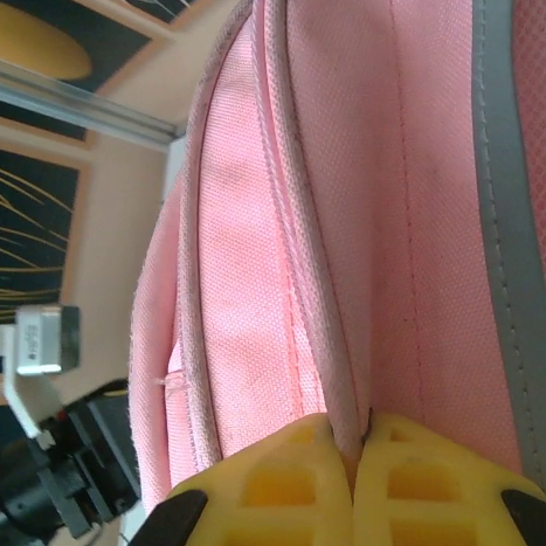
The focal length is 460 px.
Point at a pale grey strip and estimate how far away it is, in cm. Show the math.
Position in the image: (499, 219)
Endpoints: (488, 271), (541, 264)
Apparent size = √((541 - 488)² + (271 - 264)²) = 53 px
True size ≈ 1.0 cm
Depth = focal length × true size / apparent size = 460 × 1.0 / 53 = 8.7 cm
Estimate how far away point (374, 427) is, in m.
0.09
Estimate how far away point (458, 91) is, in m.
0.10
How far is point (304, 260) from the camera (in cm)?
8.9
